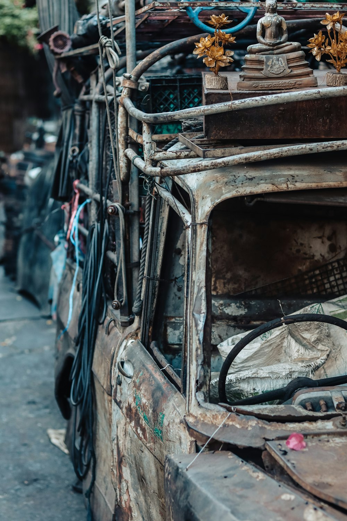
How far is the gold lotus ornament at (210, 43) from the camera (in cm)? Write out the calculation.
Edges: (215, 15), (215, 75)
True size ≈ 22.8 cm
Size in the image = 75 − 15 = 60 px
Focal length ≈ 600 px
Distance = focal length × true size / size in the image = 600 × 22.8 / 60 = 228.0 cm
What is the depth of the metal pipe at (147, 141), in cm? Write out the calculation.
Edges: (147, 123), (149, 166)
True size ≈ 16.6 cm
Size in the image = √((149 − 147)² + (166 − 123)²) = 43 px
Distance = focal length × true size / size in the image = 600 × 16.6 / 43 = 231.6 cm
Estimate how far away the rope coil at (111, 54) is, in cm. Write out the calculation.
Edges: (106, 36), (114, 69)
True size ≈ 18.0 cm
Size in the image = √((114 − 106)² + (69 − 36)²) = 34 px
Distance = focal length × true size / size in the image = 600 × 18.0 / 34 = 317.6 cm
